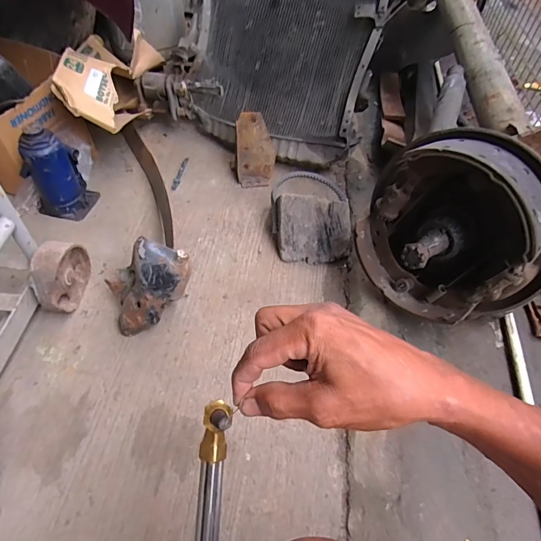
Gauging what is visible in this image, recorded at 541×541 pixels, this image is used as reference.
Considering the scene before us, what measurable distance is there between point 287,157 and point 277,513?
35.31 inches

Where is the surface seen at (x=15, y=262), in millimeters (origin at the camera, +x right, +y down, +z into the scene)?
(-530, -18, 802)

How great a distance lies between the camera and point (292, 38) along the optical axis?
1138 mm

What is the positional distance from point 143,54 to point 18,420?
3.383ft

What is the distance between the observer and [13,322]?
70.7cm

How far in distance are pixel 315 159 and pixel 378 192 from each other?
345 millimetres

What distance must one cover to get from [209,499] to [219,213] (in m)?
0.794

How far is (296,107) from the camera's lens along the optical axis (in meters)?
1.151

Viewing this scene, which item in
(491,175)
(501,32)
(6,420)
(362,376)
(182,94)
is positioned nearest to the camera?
(362,376)

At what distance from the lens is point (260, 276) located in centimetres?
91.2

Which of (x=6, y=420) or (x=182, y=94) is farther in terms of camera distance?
(x=182, y=94)

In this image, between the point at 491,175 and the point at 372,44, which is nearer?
the point at 491,175

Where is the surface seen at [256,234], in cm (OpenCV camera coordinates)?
(-3.5, -9.4, 99.8)

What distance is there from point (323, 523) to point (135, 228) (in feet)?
2.511

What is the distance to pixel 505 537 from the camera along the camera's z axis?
1.923 ft

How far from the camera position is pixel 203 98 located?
1188 mm

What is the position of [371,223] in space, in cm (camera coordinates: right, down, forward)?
(21.2, -10.0, 81.0)

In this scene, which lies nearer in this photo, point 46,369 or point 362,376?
point 362,376

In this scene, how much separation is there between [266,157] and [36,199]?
0.634 m

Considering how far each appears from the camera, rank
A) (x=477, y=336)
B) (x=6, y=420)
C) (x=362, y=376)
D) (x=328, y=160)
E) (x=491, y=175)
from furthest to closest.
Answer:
1. (x=328, y=160)
2. (x=477, y=336)
3. (x=6, y=420)
4. (x=491, y=175)
5. (x=362, y=376)

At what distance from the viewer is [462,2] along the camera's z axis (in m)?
1.109

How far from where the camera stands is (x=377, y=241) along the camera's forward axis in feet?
2.683

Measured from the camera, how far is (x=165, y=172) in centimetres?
115.7
